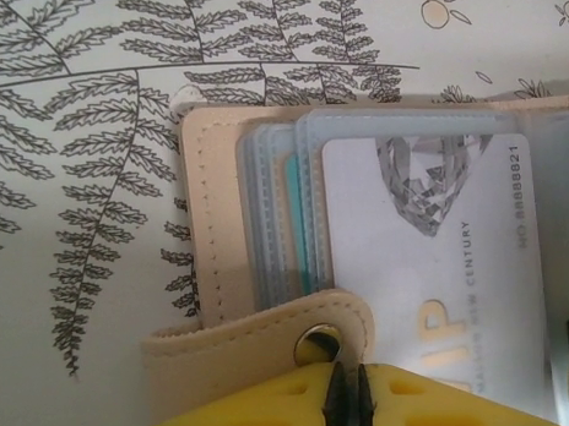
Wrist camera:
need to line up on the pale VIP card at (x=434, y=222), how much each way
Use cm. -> Right 1.9 centimetres; up 2.4 centimetres.
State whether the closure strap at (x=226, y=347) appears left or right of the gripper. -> Left.
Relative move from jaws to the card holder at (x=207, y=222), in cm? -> Left 2.8 centimetres; up 2.9 centimetres; forward 1.4 centimetres.
